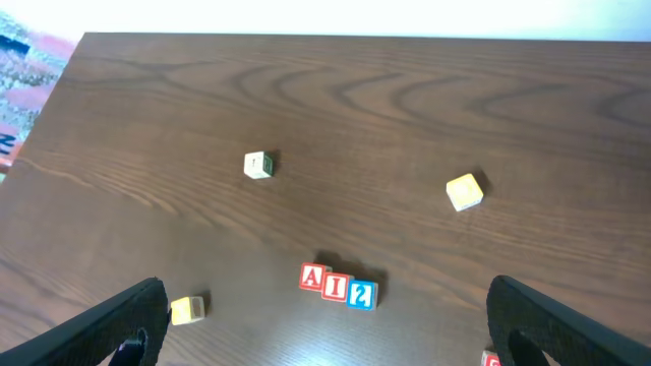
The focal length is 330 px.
**What direction, left or right, puts the gripper in line with the yellow cube at (464, 192)?**
Right.

**The yellow cube at (464, 192): how far in front of the fingers, along the direction the hand points (metres)?**
Approximately 0.261 m.

**In the approach direction, what's the distance between the fingertips and the block at (362, 289) (metres)?**
Approximately 0.218 m.

**Which side of the fingers is the block at (362, 289) on, and how far over (metres)?**
0.044 m to the right.

